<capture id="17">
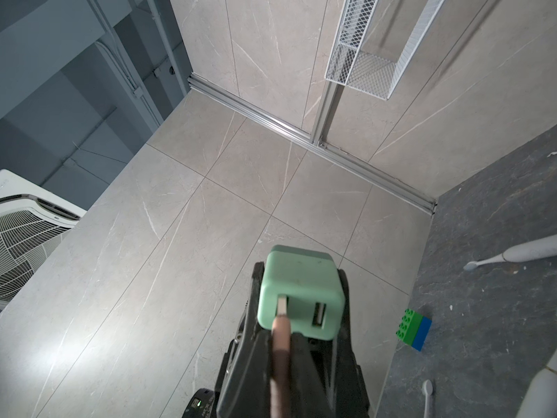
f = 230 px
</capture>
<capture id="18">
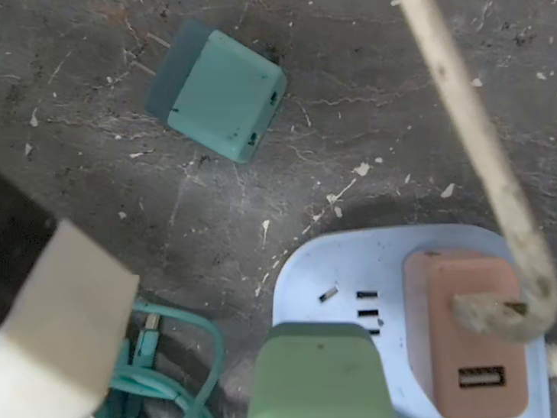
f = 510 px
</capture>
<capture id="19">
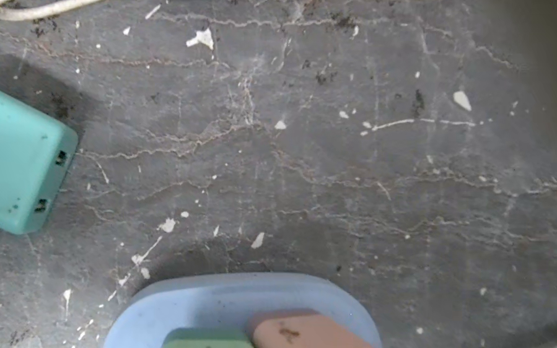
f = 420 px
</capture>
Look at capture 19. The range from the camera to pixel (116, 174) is 16.0 centimetres.
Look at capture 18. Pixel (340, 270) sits 19.2 centimetres from the camera.
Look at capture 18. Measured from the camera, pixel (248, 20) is 22.9 centimetres away.
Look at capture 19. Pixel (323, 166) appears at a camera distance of 17.8 centimetres.
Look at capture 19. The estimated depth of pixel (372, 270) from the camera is 17.9 centimetres.
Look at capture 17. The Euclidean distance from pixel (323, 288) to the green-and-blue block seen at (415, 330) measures 49.3 centimetres.
